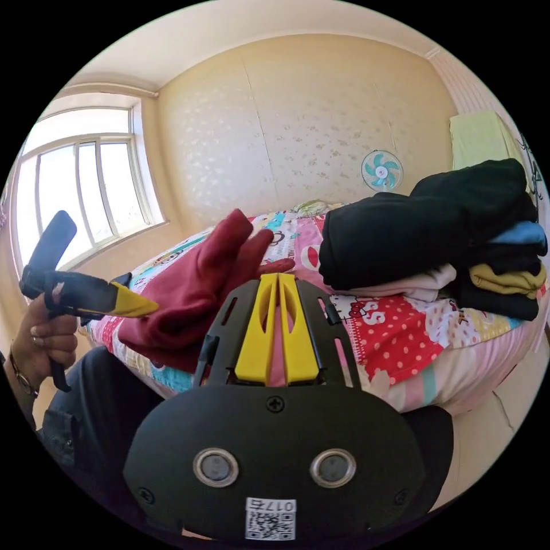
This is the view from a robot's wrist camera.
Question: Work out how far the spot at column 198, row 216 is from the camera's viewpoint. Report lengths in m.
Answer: Roughly 1.9 m.

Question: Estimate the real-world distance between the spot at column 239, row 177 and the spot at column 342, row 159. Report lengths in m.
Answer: Roughly 1.1 m.

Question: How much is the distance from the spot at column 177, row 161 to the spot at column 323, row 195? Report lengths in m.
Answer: Roughly 1.9 m.

